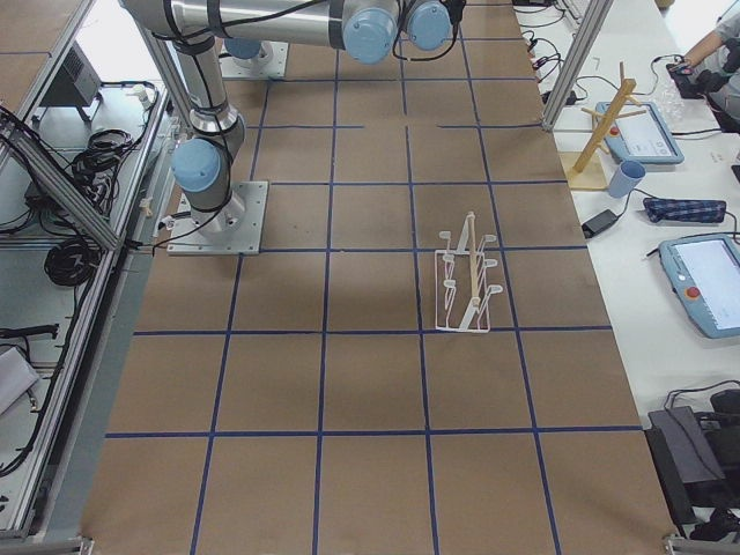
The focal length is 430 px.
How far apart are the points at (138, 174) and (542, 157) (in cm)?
193.2
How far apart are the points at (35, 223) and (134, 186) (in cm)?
46.8
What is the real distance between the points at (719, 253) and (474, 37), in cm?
113.8
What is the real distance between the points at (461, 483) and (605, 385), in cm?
40.9
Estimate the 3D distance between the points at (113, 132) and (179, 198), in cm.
145.8
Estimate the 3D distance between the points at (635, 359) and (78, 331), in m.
2.01
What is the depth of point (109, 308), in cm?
198.2
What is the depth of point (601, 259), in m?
1.25
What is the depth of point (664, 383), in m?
1.07
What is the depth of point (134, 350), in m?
1.04
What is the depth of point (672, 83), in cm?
156.9
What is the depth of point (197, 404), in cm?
97.8
